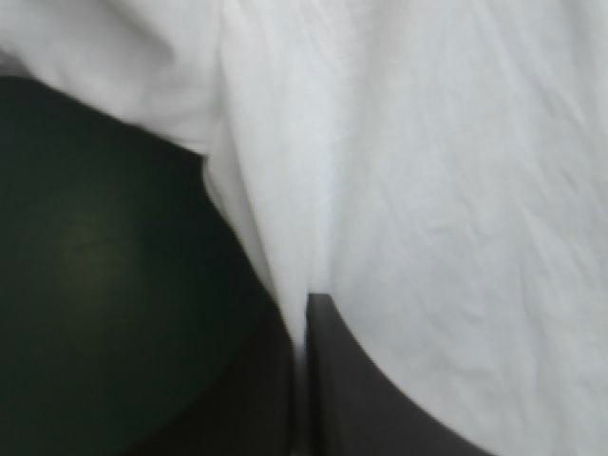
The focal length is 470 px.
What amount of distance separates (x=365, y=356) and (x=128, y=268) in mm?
74

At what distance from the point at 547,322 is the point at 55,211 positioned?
0.144 meters

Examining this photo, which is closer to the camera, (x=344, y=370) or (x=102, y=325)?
(x=344, y=370)

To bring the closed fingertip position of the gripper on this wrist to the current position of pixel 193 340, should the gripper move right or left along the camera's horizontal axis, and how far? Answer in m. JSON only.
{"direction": "left", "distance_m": 0.032}

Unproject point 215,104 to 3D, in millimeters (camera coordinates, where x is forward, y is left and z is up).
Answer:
(121, 22, 26)

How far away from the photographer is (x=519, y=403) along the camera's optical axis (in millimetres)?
141

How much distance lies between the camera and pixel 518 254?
142mm

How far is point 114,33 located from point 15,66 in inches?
1.02

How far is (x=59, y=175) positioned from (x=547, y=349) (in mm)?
147

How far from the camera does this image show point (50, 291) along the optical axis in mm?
132

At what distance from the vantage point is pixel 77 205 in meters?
0.127

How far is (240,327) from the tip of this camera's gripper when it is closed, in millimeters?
24

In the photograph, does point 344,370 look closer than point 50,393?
Yes

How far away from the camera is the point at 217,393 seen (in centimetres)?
7.4

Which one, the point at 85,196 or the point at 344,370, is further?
the point at 85,196

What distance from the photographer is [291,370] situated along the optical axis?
0.088 metres

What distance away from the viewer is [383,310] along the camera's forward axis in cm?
13.5

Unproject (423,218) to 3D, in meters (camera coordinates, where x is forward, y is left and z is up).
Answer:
(0.138, -0.036, -0.004)

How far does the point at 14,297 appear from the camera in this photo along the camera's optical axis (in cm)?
13.2

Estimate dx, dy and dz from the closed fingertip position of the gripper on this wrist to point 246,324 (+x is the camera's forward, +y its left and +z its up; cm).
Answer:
(1.4, 1.7, -0.3)

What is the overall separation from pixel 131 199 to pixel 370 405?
0.085m

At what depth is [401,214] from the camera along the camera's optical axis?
0.446ft

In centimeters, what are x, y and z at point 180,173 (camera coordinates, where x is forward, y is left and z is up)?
(12.6, 3.2, 0.8)

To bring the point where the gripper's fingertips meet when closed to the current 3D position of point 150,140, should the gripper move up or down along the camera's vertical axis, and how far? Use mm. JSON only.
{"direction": "up", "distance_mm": 48}
